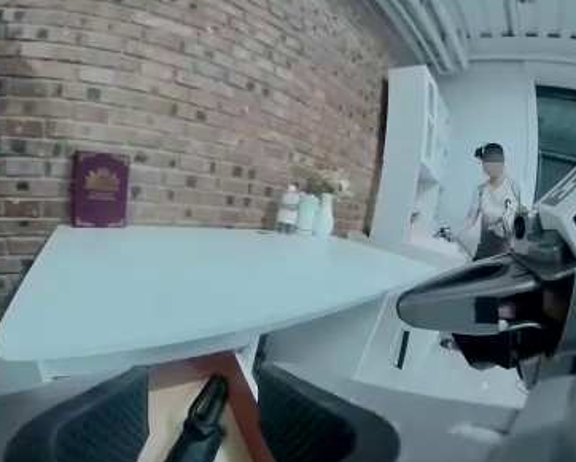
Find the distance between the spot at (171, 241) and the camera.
Maybe 59 cm.

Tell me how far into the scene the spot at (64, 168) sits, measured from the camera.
Its depth is about 49 cm.

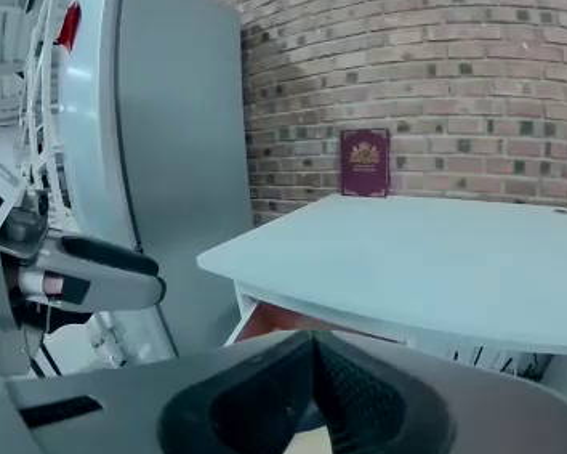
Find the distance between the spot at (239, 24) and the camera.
Maybe 80 cm.

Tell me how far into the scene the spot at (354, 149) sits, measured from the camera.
Its depth is about 74 cm.

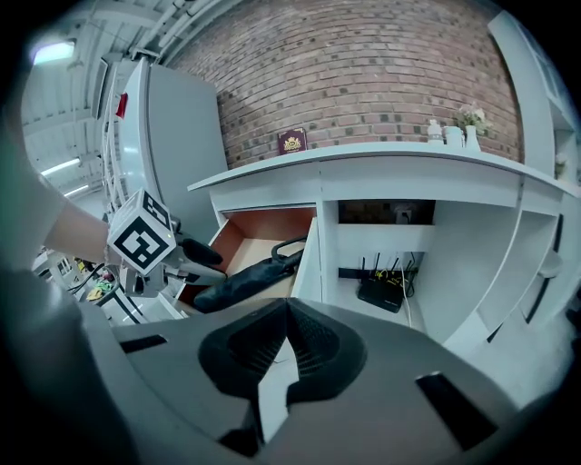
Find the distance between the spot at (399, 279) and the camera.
Maybe 70 cm.

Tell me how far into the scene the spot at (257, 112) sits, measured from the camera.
Its depth is about 69 cm.

